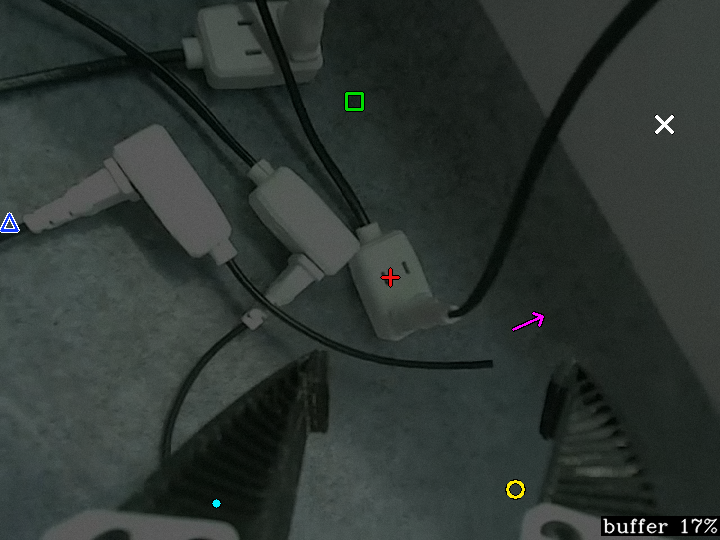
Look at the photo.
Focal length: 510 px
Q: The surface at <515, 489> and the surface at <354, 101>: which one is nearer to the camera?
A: surface at <354, 101>
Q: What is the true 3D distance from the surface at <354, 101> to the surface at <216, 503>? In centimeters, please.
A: 21.4
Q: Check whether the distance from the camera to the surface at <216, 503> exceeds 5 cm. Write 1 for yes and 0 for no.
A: 1
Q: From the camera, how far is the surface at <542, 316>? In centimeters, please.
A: 31.1
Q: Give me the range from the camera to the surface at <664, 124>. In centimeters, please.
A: 26.5
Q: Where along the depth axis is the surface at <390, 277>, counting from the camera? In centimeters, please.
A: 24.1
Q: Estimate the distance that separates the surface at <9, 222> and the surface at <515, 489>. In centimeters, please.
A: 28.7
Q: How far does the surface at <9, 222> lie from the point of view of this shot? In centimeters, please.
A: 19.3
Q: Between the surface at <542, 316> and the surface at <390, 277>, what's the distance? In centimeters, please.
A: 12.1
